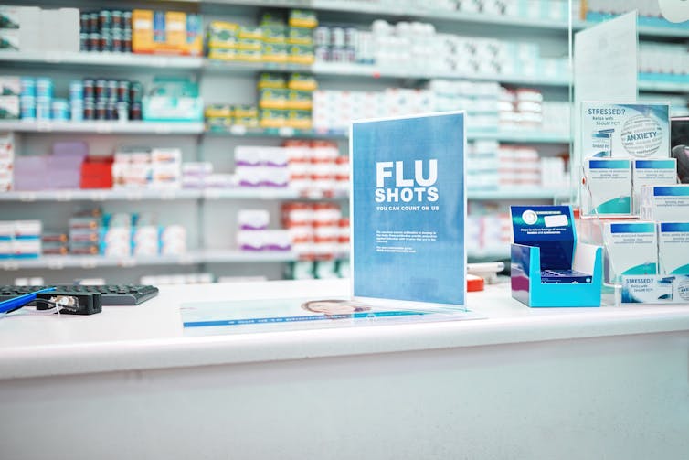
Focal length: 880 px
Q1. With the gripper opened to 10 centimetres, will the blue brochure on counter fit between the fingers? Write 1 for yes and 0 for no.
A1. 0

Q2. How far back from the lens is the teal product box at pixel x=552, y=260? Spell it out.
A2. One hundred forty-seven centimetres.

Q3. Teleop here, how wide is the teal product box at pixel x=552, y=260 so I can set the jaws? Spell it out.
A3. Fifteen centimetres.

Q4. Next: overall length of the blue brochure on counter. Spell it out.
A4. Twenty-nine centimetres.

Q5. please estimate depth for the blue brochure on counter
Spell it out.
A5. One hundred thirty-eight centimetres.

